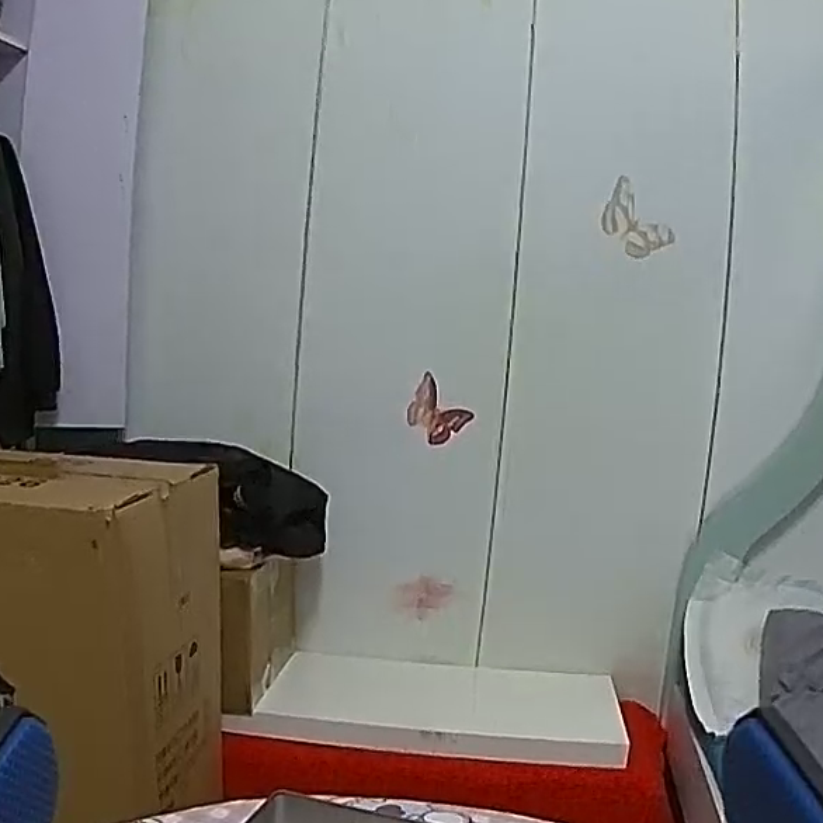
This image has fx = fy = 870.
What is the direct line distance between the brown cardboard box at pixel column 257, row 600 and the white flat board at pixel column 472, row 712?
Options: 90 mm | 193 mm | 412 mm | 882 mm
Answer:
412 mm
